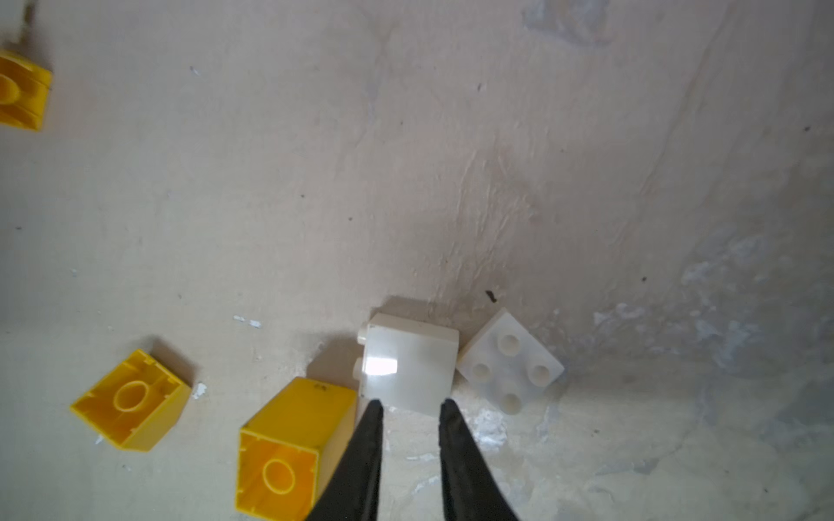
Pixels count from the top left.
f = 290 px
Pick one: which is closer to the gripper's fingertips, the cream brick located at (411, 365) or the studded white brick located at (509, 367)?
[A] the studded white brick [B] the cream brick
B
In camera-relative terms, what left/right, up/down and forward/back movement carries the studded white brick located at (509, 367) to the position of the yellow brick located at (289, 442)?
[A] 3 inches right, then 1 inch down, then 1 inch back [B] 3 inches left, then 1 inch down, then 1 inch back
B
